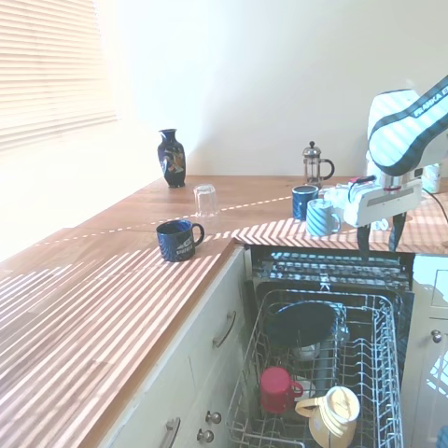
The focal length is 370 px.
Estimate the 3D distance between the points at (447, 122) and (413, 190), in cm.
29.4
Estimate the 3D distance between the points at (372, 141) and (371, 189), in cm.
14.1
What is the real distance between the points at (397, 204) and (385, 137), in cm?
23.6
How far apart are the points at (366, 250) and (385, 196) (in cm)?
12.1
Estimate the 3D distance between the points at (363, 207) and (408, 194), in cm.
13.0
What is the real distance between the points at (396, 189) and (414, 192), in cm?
8.1
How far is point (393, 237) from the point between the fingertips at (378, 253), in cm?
5.0
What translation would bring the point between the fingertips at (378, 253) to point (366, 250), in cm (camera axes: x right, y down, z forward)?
-4.0, -0.9, -4.3
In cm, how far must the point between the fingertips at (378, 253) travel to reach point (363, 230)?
10.0
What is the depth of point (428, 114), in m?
0.538
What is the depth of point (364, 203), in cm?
73.4
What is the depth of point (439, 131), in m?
0.536
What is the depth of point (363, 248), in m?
0.798
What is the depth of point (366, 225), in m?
0.767
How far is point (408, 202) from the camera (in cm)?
80.1
